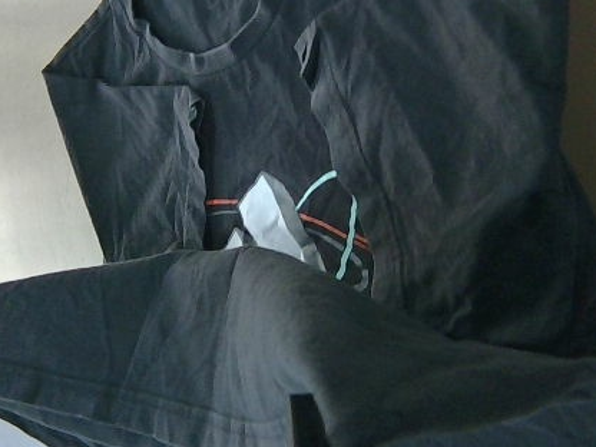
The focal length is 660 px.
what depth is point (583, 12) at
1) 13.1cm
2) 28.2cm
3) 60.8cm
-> 2
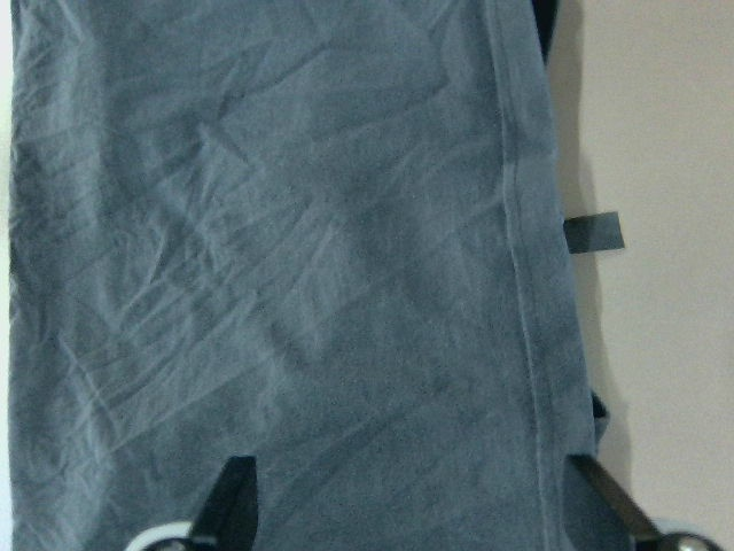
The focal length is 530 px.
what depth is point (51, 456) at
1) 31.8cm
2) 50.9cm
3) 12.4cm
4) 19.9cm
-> 1
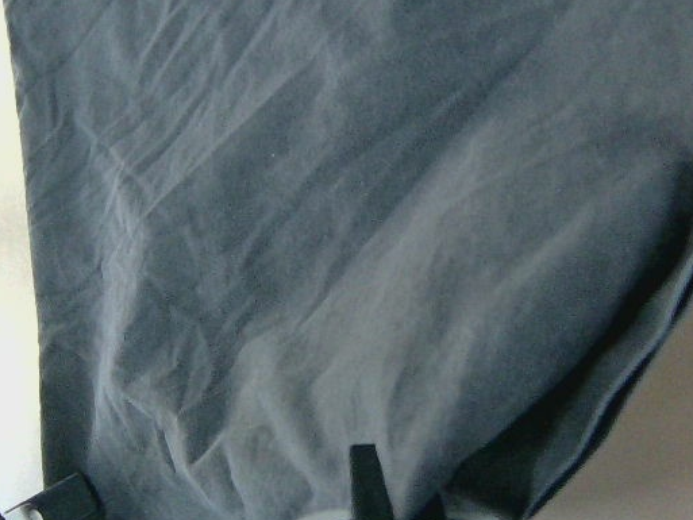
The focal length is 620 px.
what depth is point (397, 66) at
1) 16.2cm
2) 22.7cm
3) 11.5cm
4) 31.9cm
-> 2
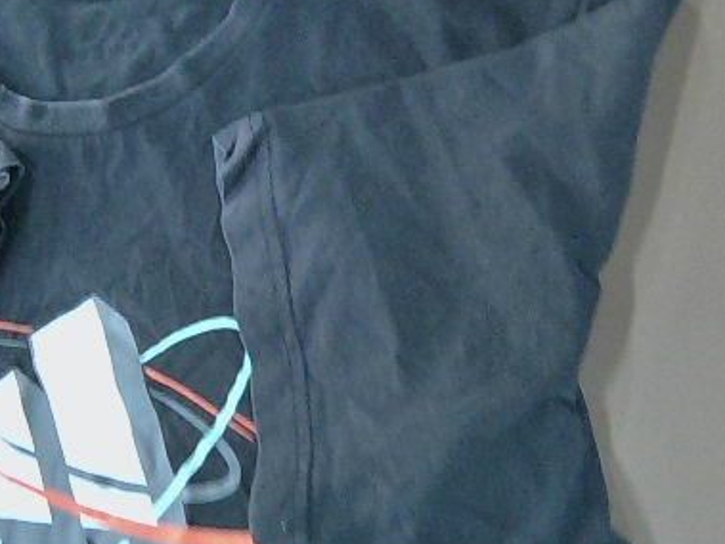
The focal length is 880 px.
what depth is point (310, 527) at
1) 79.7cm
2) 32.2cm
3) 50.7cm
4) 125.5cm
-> 2
